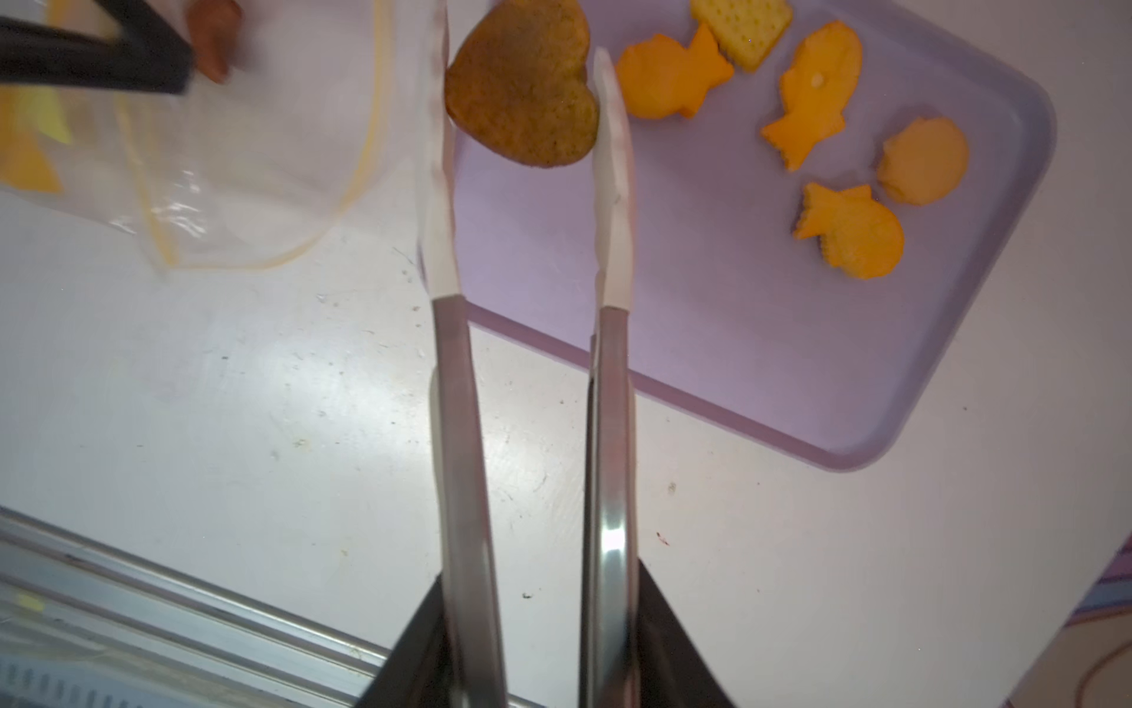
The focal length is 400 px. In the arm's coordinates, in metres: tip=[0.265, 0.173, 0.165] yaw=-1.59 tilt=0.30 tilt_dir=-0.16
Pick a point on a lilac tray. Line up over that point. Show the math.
Lilac tray: pixel (796, 352)
Where the gripper would land: (542, 393)
Error right in the picture ≈ 0.161 m
Error up in the picture ≈ 0.025 m
Picture right, in the arm's axes = (cos(yaw), sin(yaw)) = (cos(-1.59), sin(-1.59)) = (-0.019, -1.000)
Picture up, in the arm's axes = (-sin(yaw), cos(yaw)) = (1.000, -0.019)
Move = error right × picture right + error up × picture up = 0.161 × (-0.019, -1.000) + 0.025 × (1.000, -0.019) = (0.022, -0.161) m
New position = tip + move = (0.265, 0.173) + (0.022, -0.161) = (0.287, 0.012) m
Length of the move = √(0.022² + (-0.161)²) = 0.162 m
Lined up already (within 0.02 m)? 0.162 ≥ 0.02, so no
